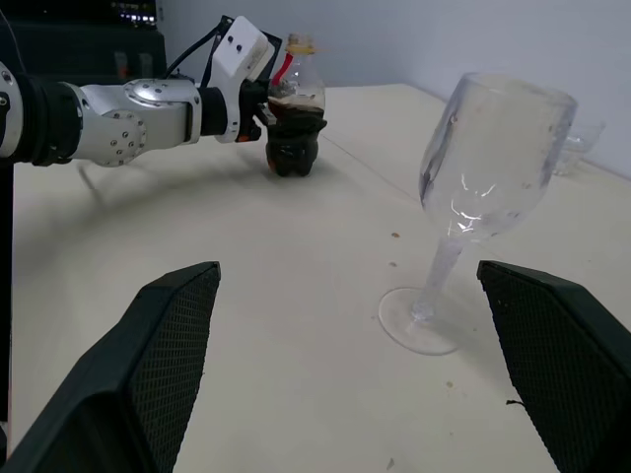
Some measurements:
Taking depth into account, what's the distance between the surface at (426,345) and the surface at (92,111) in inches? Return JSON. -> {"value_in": 12.4}
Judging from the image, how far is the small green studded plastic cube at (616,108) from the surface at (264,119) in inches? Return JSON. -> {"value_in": null}
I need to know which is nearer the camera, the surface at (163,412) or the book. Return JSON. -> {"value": null}
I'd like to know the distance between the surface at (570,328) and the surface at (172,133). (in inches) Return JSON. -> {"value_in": 14.4}
